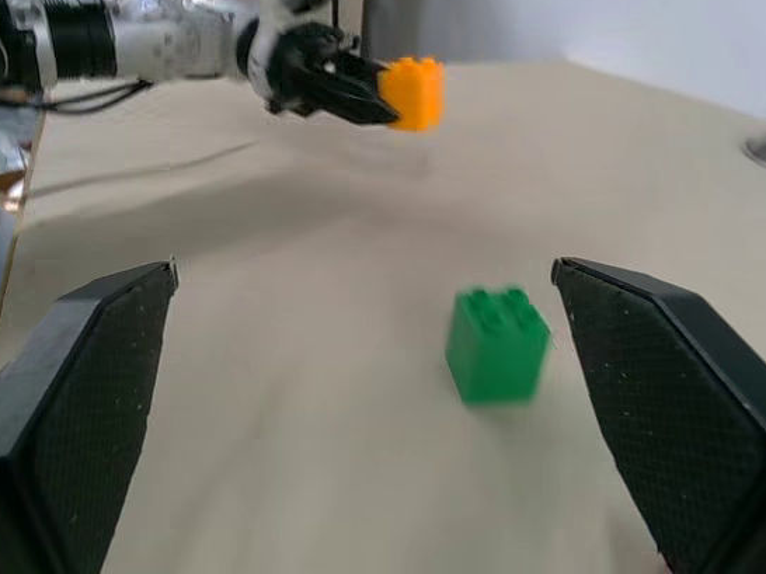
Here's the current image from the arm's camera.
- Width of the green cube at (497,345) greater than 20mm? Reply YES or NO.
- YES.
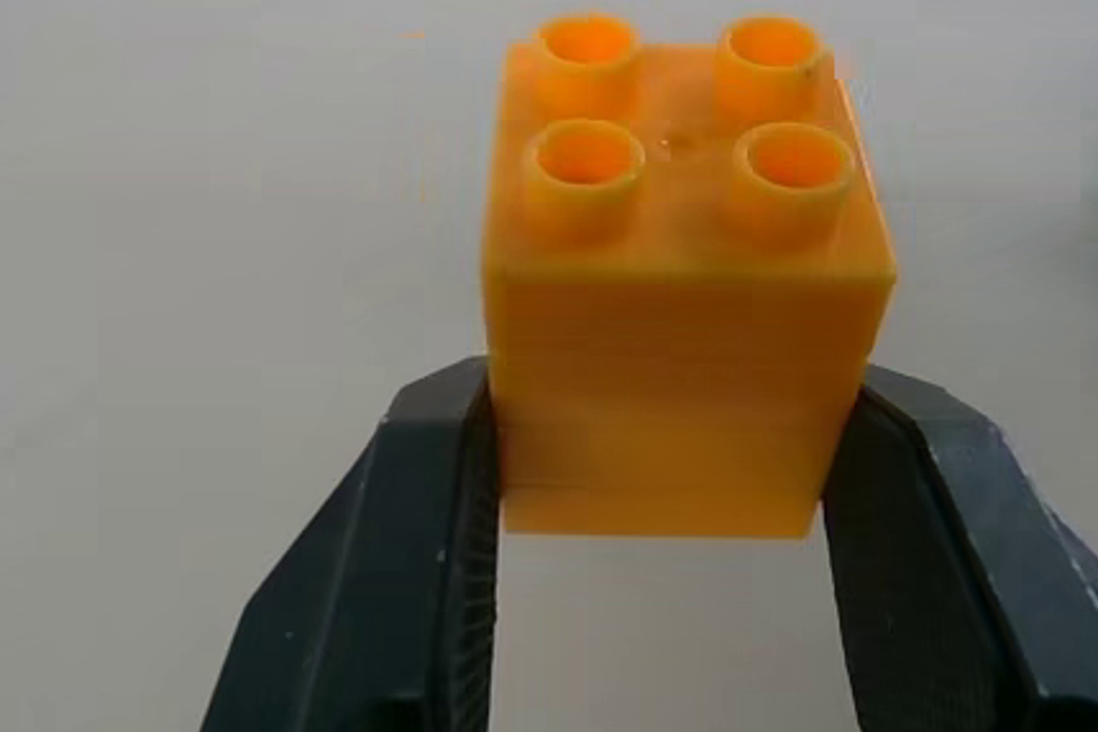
- Width of the orange-yellow cube at (687,267) greater than 20mm? Reply YES or NO.
- YES.
